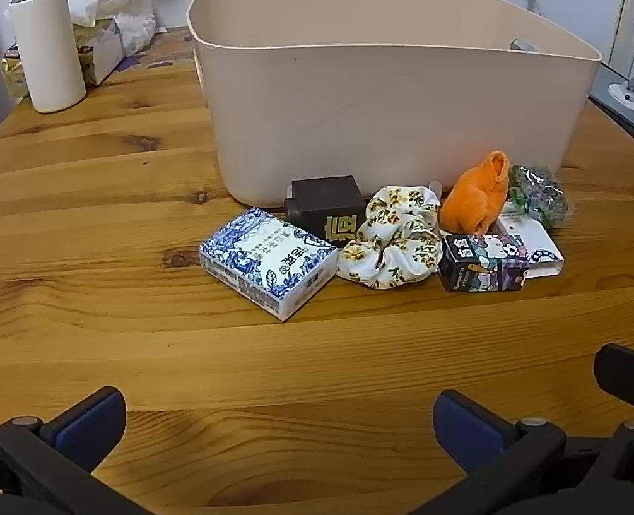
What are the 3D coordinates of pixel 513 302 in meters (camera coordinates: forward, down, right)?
(0.262, 0.026, 0.117)

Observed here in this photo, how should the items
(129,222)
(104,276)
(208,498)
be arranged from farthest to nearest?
(129,222) > (104,276) > (208,498)

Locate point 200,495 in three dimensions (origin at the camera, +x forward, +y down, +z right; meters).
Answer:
(0.174, 0.099, -0.048)

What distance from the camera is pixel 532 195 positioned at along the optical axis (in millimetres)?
293

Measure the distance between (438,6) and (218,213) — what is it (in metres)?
0.305

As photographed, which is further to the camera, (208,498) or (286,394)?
(286,394)

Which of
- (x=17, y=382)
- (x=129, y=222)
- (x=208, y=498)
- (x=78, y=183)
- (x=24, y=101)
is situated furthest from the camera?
(x=24, y=101)

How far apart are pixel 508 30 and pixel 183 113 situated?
0.325 meters

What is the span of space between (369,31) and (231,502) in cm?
41.0

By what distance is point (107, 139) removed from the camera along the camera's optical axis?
1.282 feet

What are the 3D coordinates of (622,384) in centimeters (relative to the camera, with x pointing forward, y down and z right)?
(14.3, 4.5, 11.4)

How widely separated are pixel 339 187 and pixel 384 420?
0.462 feet

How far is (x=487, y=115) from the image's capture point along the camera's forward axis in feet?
0.916

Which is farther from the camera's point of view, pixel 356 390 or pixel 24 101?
pixel 24 101

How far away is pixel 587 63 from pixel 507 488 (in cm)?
30.4

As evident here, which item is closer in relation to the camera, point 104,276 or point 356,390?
point 356,390

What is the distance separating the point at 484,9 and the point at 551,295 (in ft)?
0.995

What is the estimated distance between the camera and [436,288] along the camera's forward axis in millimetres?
268

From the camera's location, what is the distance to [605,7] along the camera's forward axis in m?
0.727

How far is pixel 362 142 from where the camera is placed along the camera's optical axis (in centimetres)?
27.6

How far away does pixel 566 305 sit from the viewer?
0.261m

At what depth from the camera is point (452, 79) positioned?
10.02 inches

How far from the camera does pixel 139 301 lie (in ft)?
0.828
